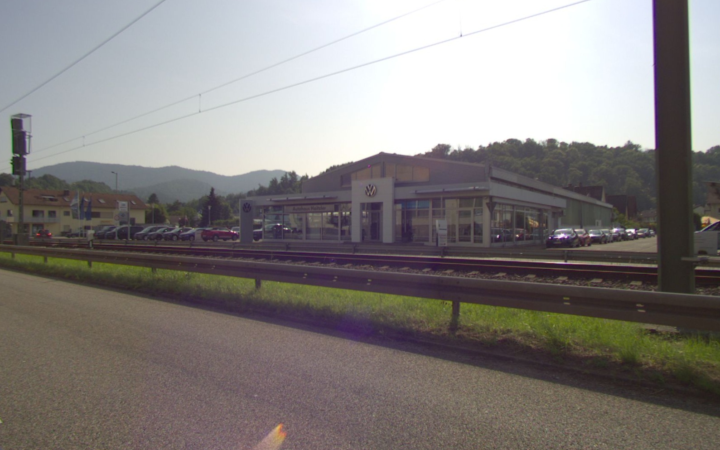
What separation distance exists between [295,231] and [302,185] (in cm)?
410

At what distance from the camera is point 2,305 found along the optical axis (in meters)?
8.45

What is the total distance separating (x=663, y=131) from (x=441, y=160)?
80.7 ft

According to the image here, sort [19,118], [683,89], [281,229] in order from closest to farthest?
[683,89]
[19,118]
[281,229]

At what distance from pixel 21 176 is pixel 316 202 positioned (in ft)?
63.2

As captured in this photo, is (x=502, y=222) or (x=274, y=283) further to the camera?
(x=502, y=222)

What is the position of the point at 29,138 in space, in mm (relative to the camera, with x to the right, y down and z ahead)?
(-18357, -4690, 24334)

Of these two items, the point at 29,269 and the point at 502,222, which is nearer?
the point at 29,269

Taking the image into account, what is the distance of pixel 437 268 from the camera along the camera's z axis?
37.0ft

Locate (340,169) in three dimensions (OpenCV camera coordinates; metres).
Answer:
(-1.52, -4.28, 35.90)

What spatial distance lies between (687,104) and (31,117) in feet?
96.1

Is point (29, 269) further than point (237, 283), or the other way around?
point (29, 269)

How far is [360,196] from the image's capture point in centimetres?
3311

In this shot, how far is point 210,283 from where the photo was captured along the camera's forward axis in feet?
31.2

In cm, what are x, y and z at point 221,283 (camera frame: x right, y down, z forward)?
(-297, 121, 958)

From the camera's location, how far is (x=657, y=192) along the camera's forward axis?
6396 millimetres

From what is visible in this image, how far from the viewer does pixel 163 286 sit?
372 inches

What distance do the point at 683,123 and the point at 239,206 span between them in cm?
3590

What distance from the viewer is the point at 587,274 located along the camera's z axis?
9.24 m

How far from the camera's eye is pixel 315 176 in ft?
123

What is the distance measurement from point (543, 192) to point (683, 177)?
36.2m

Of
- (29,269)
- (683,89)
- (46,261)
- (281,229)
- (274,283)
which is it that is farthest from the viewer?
(281,229)

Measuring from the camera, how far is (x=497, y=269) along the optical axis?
10416 millimetres
